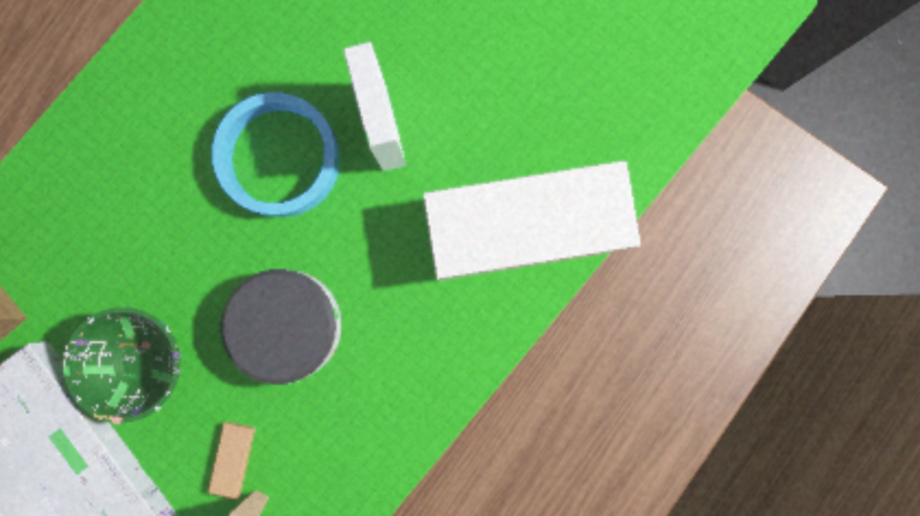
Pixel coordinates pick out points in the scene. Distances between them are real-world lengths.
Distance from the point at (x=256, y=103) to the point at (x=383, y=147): 0.128 meters
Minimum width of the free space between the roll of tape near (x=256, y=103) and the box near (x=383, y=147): 0.029 meters
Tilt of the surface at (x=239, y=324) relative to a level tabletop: 0 degrees
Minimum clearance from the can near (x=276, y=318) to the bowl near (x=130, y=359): 0.030 meters
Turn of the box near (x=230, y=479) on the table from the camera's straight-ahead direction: 14 degrees
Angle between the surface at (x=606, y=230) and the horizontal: 0 degrees
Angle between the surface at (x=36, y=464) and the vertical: 90 degrees
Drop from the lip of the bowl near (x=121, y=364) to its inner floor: 0.038 meters
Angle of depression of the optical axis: 87 degrees
